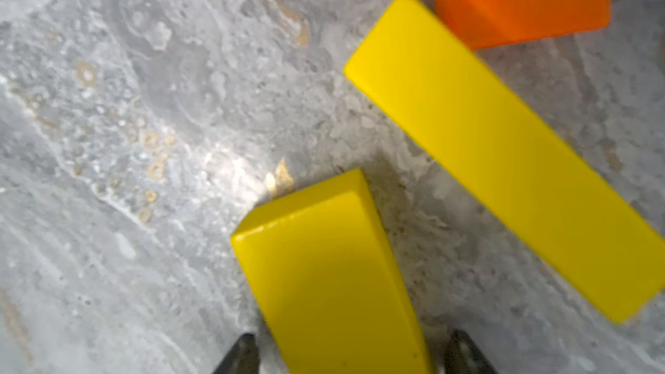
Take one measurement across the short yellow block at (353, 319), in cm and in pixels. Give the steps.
Real size ~ 3.1 cm
Edge pixels: (278, 348), (410, 299)
Size in pixels = sqrt((410 - 278)**2 + (348 - 299)**2) = 141 px
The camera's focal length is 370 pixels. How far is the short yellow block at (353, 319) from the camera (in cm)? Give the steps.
Distance = focal length * real size / size in pixels = 370 * 3.1 / 141 = 8.1 cm
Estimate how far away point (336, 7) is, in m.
0.08
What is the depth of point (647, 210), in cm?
8.6
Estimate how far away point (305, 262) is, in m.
0.08
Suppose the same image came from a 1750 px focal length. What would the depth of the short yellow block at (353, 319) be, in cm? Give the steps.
Distance = focal length * real size / size in pixels = 1750 * 3.1 / 141 = 38.5 cm
